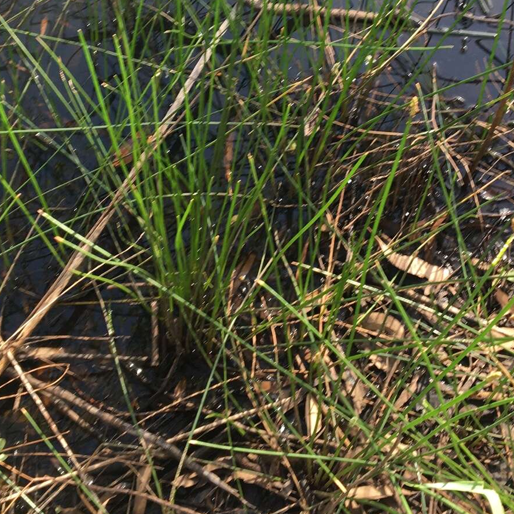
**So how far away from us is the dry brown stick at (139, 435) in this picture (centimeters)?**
Approximately 83.2 centimeters.

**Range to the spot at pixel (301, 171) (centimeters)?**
Approximately 105.9 centimeters.

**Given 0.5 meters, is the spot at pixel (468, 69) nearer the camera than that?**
No.

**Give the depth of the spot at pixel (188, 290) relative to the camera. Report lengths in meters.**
Approximately 0.882 meters.

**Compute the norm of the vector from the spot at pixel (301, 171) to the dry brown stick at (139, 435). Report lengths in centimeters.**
Approximately 36.5 centimeters.

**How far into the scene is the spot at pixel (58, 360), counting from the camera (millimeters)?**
Approximately 915 millimeters.

